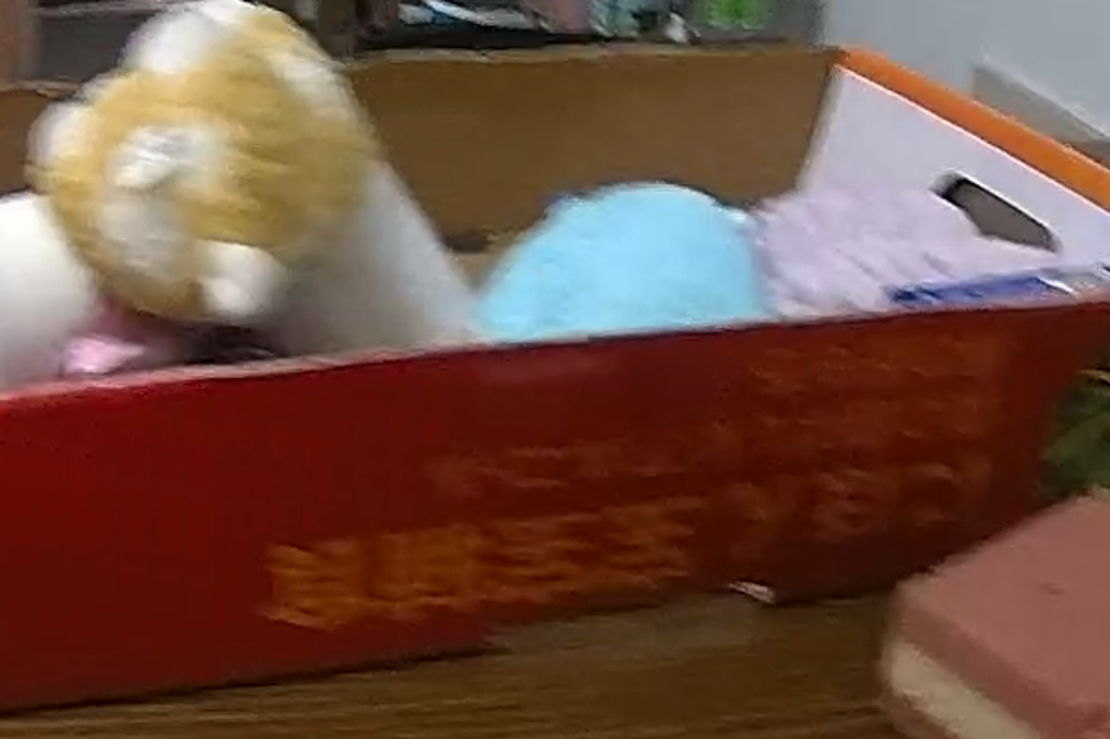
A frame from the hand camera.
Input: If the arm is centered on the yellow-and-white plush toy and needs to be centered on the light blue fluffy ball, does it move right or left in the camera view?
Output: Right
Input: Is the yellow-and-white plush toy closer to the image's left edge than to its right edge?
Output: Yes
